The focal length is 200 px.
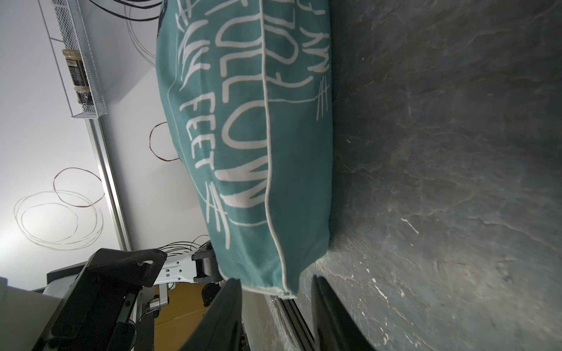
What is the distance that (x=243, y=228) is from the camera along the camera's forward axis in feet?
0.462

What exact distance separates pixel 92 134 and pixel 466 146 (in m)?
0.764

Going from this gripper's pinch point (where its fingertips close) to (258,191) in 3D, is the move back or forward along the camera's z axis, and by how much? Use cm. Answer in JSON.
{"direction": "forward", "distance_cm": 4.6}

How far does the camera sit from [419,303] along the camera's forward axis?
155 mm

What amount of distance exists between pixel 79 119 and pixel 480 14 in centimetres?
78.4

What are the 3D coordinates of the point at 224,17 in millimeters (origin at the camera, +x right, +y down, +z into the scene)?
(-40, -114, 152)

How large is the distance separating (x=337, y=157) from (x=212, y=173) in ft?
0.468

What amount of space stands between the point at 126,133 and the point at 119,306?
21.50 inches

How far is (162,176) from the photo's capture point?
2.207 ft

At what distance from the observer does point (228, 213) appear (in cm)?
14.4

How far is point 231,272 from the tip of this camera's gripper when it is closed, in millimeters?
79

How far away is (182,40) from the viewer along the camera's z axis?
16.1 cm

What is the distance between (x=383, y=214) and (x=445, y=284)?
0.194 feet

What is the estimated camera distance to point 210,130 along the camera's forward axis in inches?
5.68

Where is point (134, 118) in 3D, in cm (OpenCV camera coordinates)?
(-42.3, -15.7, 58.8)

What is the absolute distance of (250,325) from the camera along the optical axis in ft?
2.253

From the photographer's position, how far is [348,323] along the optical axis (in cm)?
6.5

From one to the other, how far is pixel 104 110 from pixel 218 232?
0.581 m

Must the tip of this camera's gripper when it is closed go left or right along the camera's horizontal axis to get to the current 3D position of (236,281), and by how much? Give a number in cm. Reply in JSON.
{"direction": "left", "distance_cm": 1.9}

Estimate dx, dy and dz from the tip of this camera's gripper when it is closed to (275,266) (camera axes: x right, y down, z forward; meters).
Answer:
(-0.001, 0.014, 0.052)

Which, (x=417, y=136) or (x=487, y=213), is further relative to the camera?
(x=417, y=136)

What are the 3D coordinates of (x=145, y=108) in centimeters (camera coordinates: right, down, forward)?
(-39.2, -18.5, 58.8)

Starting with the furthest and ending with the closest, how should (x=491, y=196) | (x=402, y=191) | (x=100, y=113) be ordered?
(x=100, y=113) → (x=402, y=191) → (x=491, y=196)

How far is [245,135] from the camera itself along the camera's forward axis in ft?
0.467

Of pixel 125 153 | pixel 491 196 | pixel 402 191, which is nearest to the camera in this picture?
pixel 491 196

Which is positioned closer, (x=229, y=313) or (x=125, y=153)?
(x=229, y=313)

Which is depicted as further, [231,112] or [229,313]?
[231,112]
